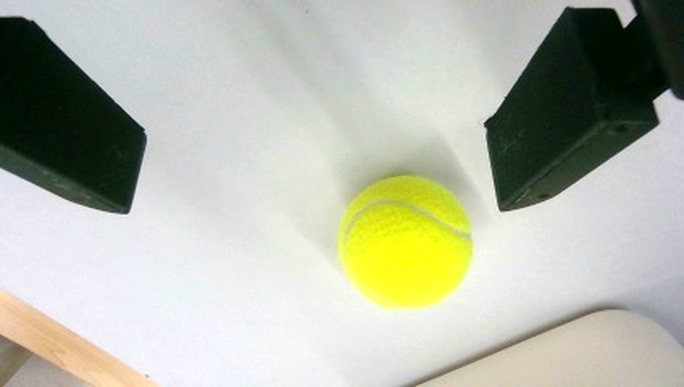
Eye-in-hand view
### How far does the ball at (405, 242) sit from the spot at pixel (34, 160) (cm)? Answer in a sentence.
The ball at (405, 242) lies at a distance from the spot at pixel (34, 160) of about 12.4 cm.

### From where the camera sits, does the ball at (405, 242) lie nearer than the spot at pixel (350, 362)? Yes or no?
yes

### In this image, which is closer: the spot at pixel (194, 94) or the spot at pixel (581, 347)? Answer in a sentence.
The nearer to the camera, of the spot at pixel (194, 94) and the spot at pixel (581, 347), is the spot at pixel (194, 94).

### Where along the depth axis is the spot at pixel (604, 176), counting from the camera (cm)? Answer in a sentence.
The picture puts the spot at pixel (604, 176) at a depth of 19.3 cm.

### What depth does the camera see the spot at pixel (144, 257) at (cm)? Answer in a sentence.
The z-distance from the camera to the spot at pixel (144, 257) is 24.2 cm.

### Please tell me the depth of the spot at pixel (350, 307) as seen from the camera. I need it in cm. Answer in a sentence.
Measured from the camera, the spot at pixel (350, 307) is 25.5 cm away.

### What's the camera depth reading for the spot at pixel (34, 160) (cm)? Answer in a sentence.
From the viewpoint of this photo, the spot at pixel (34, 160) is 6.5 cm away.

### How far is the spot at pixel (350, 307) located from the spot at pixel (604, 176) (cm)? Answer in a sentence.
The straight-line distance between the spot at pixel (350, 307) and the spot at pixel (604, 176) is 17.8 cm.

